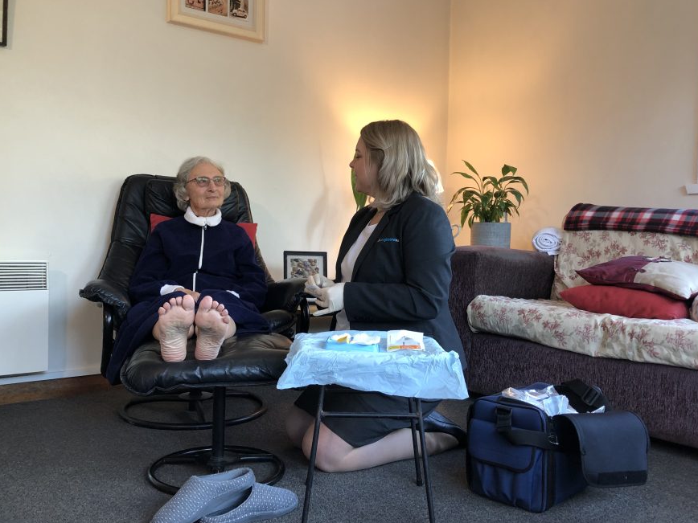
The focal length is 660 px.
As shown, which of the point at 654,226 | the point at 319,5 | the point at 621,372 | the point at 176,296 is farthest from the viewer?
the point at 319,5

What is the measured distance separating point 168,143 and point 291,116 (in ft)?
2.35

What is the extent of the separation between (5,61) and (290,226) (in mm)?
1525

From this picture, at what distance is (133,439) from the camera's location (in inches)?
89.7

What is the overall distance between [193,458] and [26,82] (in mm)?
1808

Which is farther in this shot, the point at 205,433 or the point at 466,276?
the point at 466,276

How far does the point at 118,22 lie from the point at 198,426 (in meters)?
1.87

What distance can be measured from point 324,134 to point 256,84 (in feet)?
1.56

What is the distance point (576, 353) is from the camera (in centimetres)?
248

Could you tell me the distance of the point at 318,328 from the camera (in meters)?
3.88

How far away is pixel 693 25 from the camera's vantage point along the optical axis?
309 cm

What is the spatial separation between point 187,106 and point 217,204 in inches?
33.2

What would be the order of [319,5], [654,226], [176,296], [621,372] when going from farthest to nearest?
1. [319,5]
2. [654,226]
3. [621,372]
4. [176,296]

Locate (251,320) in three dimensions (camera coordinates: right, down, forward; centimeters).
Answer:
(-32, 20, 219)

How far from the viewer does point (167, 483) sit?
1.86m

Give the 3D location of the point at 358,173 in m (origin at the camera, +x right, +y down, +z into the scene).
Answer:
(0.03, -0.27, 2.07)

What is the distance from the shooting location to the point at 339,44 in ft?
12.4

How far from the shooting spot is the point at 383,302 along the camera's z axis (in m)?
1.90

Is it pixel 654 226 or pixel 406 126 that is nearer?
pixel 406 126

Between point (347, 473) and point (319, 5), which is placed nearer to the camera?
point (347, 473)

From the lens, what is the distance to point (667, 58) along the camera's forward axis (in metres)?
3.18

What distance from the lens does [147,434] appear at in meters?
2.34

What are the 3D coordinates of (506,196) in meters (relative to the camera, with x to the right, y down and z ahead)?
(0.88, -0.36, 3.71)
